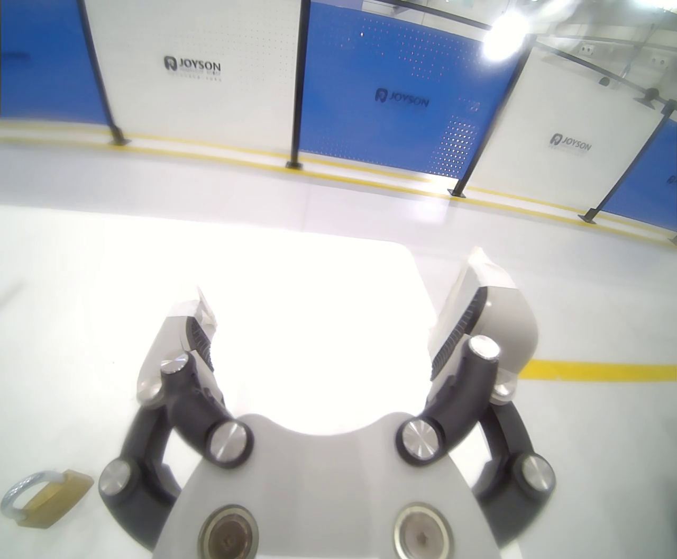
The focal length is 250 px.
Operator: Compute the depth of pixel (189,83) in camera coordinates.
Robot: 5.9 feet
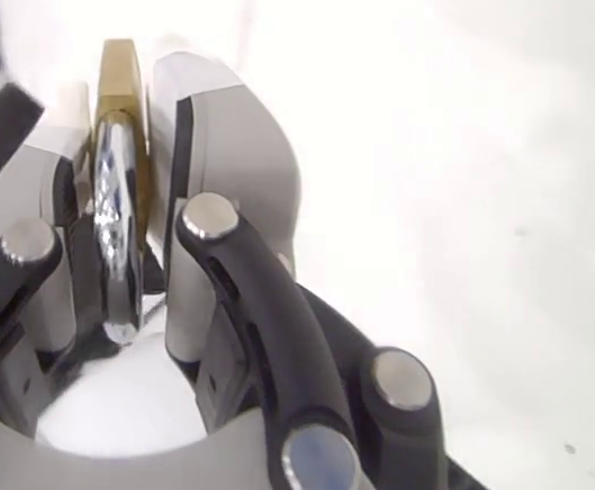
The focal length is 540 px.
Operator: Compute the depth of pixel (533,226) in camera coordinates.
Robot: 0.8 feet
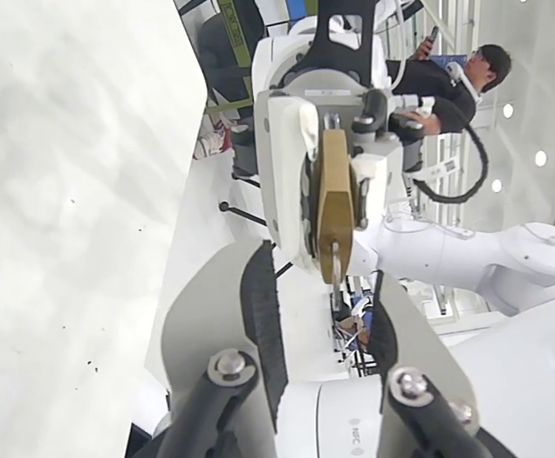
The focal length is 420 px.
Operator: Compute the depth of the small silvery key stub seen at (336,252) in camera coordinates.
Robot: 0.4 feet
